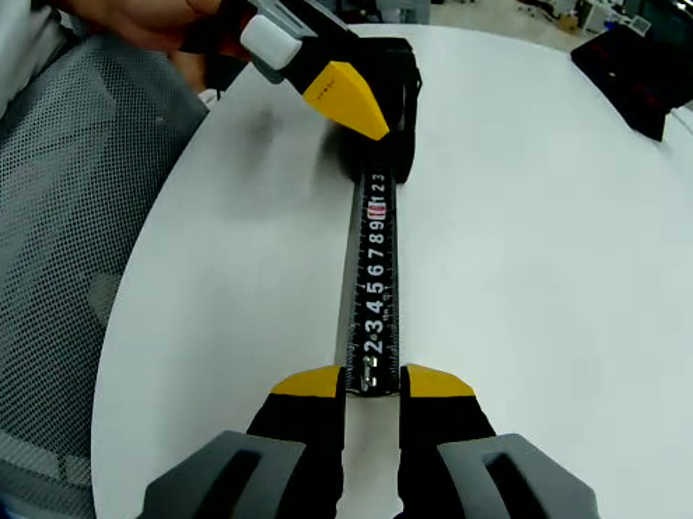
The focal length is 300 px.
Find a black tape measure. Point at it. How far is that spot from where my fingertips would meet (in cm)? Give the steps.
Where the fingertips would meet: at (381, 355), depth ≈ 12.5 cm
Black tape measure: at (371, 367), depth ≈ 10.9 cm
Forward = object depth − fingertip depth = 10.9 − 12.5 = -1.6 cm
Right of the fingertips ≈ -0.5 cm
Down from the fingertips ≈ -0.2 cm
Straight-line distance = √(forward² + right² + down²) = √((-1.6)² + (-0.5)² + (-0.2)²) = 1.7 cm
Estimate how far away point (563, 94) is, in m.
0.301
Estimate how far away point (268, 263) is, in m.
0.171
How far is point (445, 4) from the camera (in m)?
2.700
